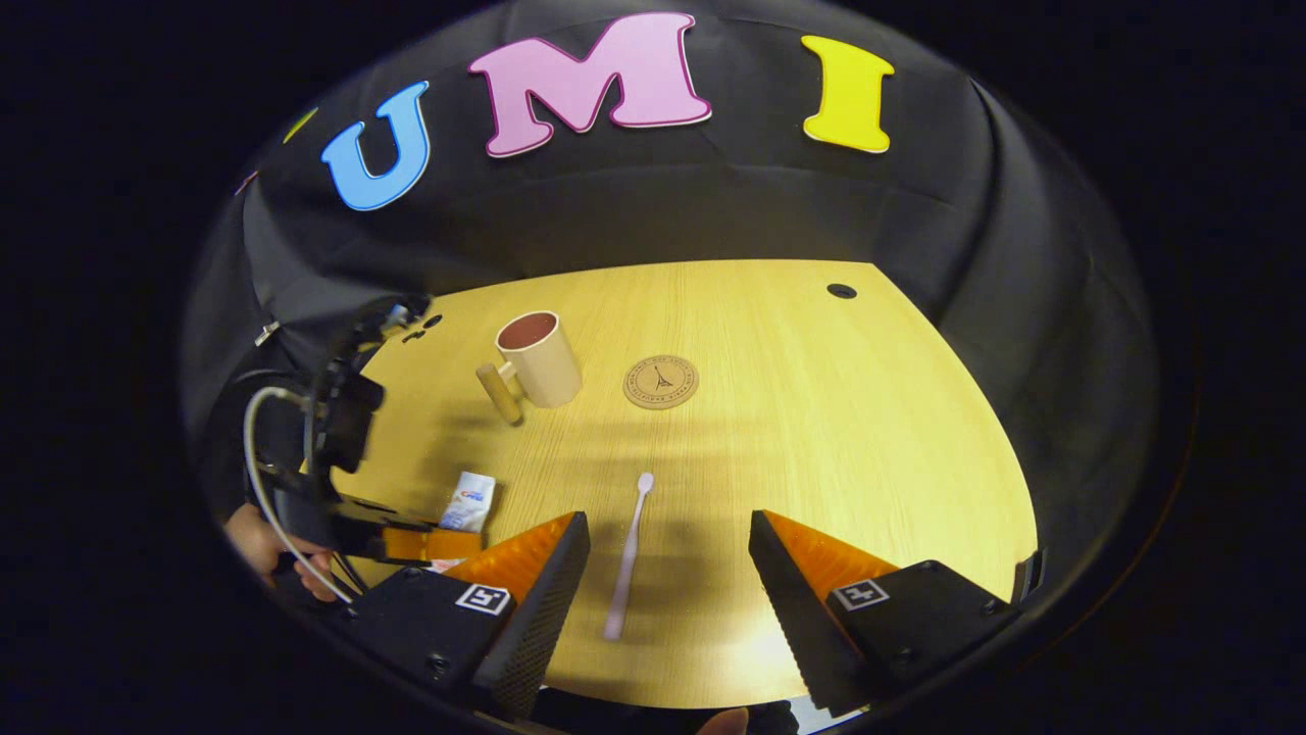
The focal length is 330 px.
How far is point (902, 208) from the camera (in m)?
0.403
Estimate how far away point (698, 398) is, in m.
0.351
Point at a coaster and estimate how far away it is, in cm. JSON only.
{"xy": [659, 379], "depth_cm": 37.8}
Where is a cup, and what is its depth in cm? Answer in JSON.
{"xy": [551, 381], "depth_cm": 34.0}
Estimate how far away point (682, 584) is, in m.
0.207
